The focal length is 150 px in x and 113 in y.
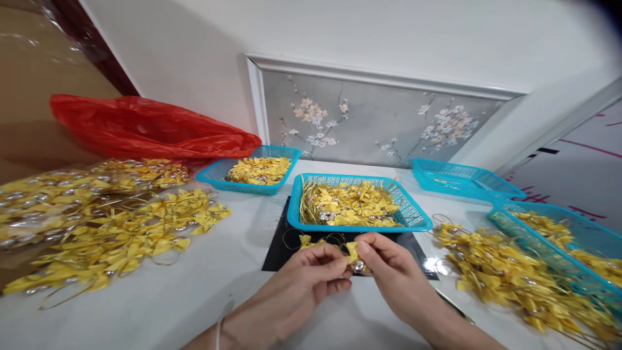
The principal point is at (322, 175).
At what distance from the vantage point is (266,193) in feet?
1.291

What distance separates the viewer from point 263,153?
57.7 cm

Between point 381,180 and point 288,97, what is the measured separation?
42.5 cm

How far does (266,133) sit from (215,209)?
1.180ft

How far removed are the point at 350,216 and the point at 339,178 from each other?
143mm

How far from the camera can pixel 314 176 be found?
421 millimetres

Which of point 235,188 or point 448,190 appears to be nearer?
point 235,188

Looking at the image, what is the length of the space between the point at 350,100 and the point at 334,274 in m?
0.537

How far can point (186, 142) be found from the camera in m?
0.338

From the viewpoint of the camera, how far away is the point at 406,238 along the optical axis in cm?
32.9

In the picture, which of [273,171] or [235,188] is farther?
[273,171]

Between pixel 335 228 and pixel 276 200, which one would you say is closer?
pixel 335 228

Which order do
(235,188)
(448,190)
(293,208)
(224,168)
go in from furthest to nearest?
(448,190) → (224,168) → (235,188) → (293,208)

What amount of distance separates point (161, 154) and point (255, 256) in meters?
0.331

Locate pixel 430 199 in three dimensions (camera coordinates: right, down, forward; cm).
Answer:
(31.9, 9.4, 45.7)

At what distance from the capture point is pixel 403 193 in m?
0.386

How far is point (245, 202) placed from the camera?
0.378 meters

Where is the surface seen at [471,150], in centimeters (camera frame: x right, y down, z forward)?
(56.7, -12.8, 58.6)

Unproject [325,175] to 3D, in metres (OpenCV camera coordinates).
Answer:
(0.010, -0.001, 0.423)

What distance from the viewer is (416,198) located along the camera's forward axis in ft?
1.490

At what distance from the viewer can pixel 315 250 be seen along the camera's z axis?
214 millimetres

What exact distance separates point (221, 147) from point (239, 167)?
0.286 feet

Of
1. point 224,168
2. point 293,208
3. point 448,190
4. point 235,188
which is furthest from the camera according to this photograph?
point 448,190
